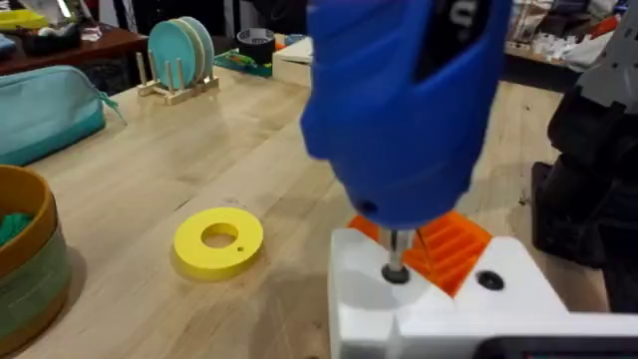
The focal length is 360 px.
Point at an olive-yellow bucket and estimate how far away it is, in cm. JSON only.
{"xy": [31, 259], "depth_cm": 25.2}
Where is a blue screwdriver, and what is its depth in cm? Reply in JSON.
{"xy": [409, 101], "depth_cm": 9.2}
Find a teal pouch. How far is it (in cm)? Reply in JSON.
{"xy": [46, 110], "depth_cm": 49.0}
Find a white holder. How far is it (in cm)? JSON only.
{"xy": [400, 299], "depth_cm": 10.6}
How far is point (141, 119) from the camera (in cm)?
59.9
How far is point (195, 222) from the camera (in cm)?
38.3
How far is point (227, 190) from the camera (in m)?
0.457
